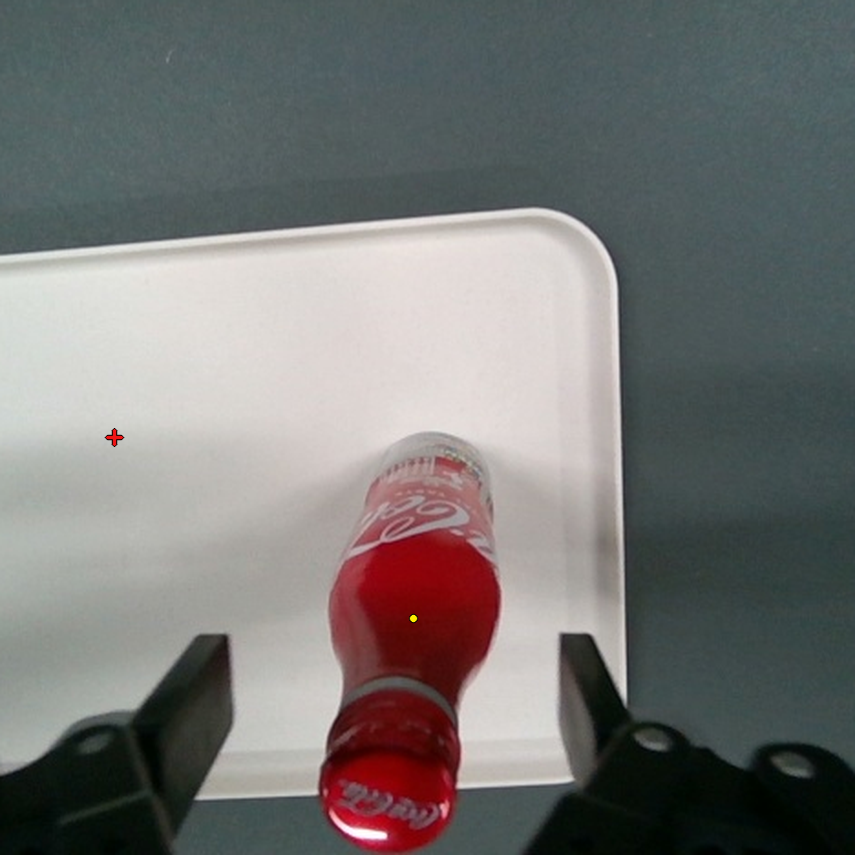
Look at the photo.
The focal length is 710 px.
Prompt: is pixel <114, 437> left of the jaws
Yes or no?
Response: Yes

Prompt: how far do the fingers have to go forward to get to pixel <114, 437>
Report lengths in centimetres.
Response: 16.5

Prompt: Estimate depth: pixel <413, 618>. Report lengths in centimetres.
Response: 18.0

